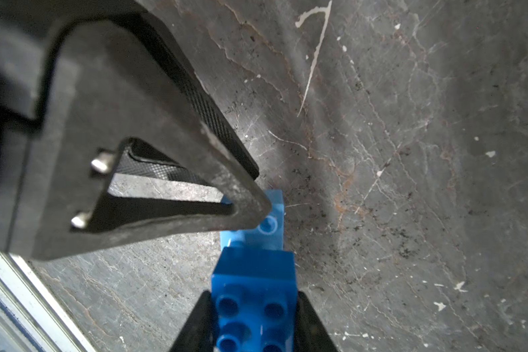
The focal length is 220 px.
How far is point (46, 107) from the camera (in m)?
0.05
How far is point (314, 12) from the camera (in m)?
0.15
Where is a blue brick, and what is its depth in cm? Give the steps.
Location: (254, 286)
Opposite edges: (213, 301), (295, 308)
Size in pixels = √((295 − 213)² + (308 − 301)²) = 82 px
True size ≈ 2.9 cm
Depth = focal length × true size / size in pixels = 220 × 2.9 / 82 = 7.8 cm
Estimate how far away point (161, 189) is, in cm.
19.1
